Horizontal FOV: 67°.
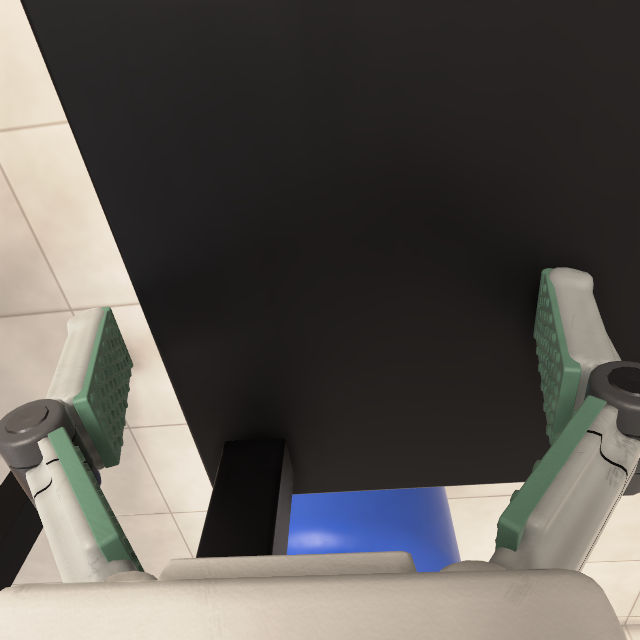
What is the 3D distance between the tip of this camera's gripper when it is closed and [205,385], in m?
0.053

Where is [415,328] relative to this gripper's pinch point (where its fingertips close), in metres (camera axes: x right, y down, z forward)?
(0.030, 0.003, 0.001)

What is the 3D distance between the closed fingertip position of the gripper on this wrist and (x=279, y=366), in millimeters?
26

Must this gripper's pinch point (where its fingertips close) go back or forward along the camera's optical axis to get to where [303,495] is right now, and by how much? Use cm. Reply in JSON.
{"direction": "forward", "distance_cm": 34.8}

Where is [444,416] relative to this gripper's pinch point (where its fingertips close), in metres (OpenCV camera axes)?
(0.045, 0.036, 0.023)

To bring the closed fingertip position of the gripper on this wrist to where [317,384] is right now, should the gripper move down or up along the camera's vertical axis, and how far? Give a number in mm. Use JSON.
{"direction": "down", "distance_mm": 23}

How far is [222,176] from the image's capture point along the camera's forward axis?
0.435 ft

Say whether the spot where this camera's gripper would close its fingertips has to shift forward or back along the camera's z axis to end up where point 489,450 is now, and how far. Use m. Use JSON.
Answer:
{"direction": "forward", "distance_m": 0.033}

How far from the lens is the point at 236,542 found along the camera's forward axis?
15.5cm

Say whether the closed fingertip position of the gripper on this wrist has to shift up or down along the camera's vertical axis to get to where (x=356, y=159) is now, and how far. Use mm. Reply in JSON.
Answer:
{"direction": "up", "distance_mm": 43}

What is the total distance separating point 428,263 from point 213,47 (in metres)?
0.081

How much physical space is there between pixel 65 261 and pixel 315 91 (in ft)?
2.636

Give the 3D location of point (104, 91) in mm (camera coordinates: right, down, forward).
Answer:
(-54, -57, 121)

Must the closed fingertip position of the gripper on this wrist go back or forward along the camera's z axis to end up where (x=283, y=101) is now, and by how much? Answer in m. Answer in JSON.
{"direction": "back", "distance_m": 0.037}

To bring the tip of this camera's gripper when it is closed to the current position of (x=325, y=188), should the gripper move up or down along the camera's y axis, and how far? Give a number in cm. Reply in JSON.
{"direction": "up", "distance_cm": 3.6}

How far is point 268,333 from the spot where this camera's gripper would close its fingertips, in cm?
2.0

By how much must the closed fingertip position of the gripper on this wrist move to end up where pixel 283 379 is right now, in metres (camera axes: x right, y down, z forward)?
(-0.015, 0.022, 0.015)

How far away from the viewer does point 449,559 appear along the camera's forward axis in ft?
1.671

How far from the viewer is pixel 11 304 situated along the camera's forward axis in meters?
0.854
